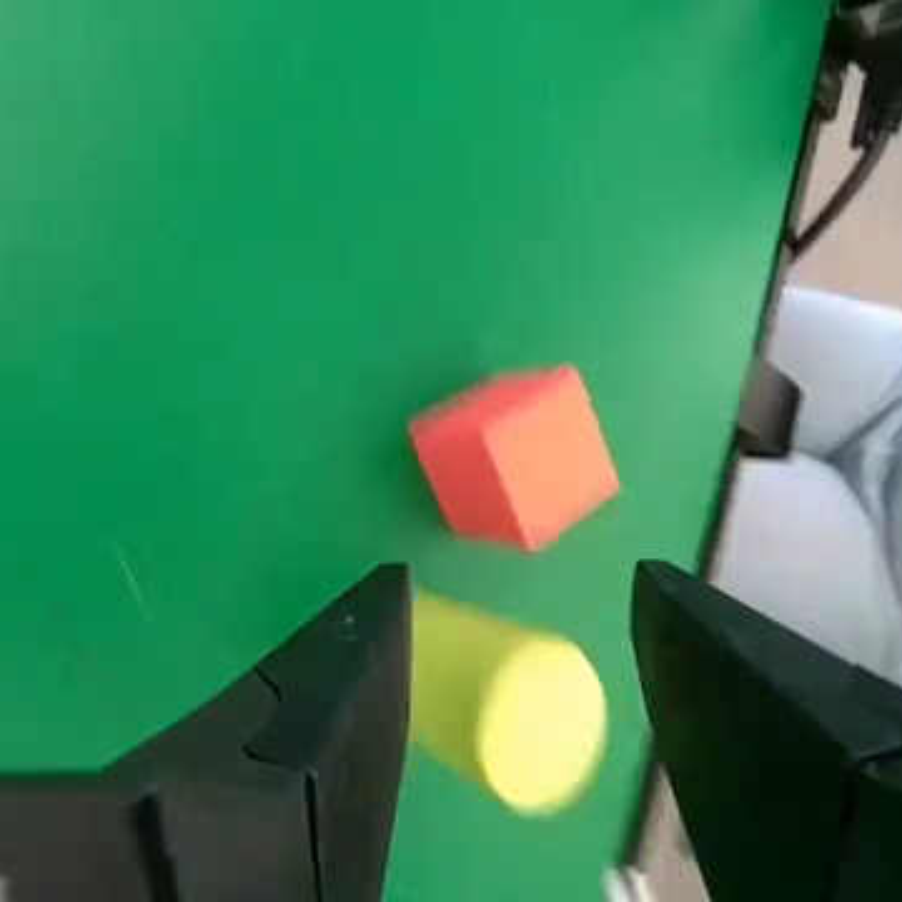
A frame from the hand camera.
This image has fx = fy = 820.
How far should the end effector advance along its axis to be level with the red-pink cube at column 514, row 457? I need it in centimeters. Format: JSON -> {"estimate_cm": 6.5}
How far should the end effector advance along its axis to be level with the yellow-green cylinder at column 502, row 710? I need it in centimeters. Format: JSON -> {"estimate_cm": 1.7}
